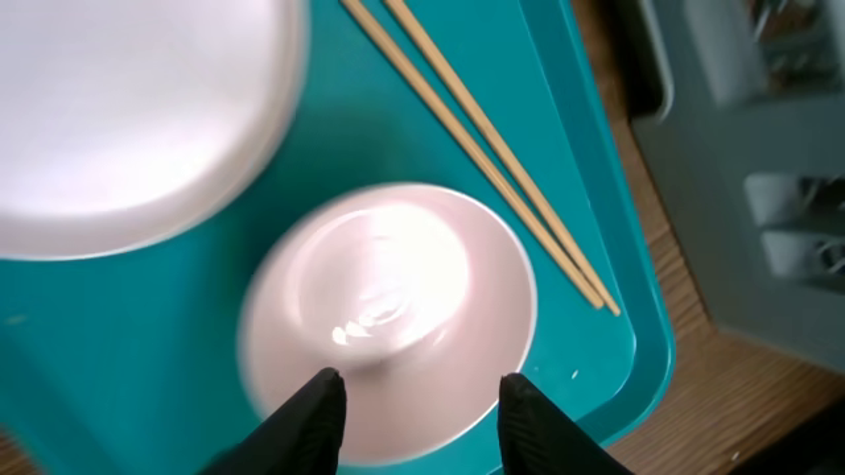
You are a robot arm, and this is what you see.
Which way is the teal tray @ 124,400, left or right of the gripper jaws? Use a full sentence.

In the photo, the teal tray @ 124,400 is found to the left of the gripper.

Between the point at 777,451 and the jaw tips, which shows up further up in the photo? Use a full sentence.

The jaw tips are further up in the photo.

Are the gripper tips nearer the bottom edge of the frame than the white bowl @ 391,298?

Yes.

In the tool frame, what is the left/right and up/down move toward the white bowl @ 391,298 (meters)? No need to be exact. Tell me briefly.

Shift 0.02 meters to the left and 0.05 meters down.

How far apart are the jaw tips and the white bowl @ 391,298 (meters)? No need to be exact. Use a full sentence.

Measured from the fingertips, the white bowl @ 391,298 is 0.13 meters away.

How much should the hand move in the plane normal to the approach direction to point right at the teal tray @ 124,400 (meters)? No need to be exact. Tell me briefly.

You'd move 0.15 meters to the left and 0.09 meters down.

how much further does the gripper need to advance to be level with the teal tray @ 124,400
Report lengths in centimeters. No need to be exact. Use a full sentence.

The approach-axis offset between the TCP and the teal tray @ 124,400 is 8 centimeters.

